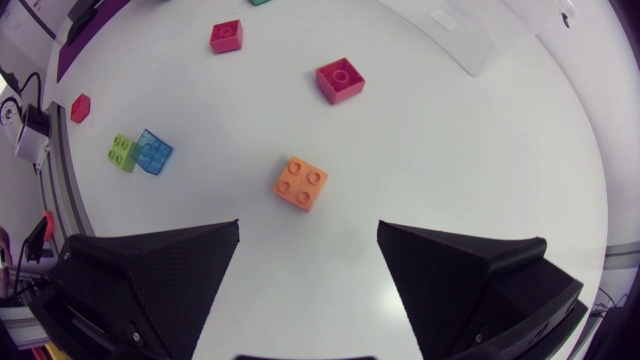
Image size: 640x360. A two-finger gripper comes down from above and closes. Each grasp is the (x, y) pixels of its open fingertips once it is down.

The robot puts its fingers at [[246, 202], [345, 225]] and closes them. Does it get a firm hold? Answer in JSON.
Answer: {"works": false, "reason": "slips"}

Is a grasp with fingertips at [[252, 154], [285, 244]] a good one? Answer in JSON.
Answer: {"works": false, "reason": "slips"}

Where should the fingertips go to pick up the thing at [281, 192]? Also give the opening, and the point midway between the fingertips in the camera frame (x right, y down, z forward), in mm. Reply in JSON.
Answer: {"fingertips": [[271, 170], [330, 202]], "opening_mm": 54, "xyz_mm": [-8, 14, 180]}

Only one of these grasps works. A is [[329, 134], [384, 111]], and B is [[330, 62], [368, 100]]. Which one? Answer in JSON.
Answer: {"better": "B", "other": "misses"}

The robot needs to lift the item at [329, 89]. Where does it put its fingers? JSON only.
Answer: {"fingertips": [[312, 96], [366, 80]]}

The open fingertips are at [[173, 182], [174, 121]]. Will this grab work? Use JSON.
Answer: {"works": false, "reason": "slips"}

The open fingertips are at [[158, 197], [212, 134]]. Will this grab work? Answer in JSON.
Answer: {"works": false, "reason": "misses"}

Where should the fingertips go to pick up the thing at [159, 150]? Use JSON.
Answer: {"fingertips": [[155, 186], [157, 126]]}

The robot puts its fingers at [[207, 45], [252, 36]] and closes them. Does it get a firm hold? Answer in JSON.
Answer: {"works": true}

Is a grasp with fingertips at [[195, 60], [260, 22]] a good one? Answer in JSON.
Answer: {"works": true}

